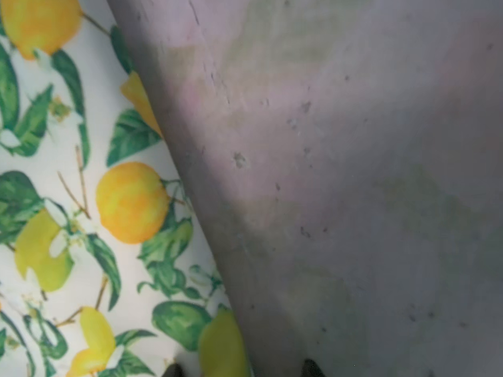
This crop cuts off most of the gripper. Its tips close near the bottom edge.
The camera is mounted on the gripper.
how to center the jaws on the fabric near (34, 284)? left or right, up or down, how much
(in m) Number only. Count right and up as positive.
[-0.075, 0.021]

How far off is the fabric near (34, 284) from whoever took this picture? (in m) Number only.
0.101

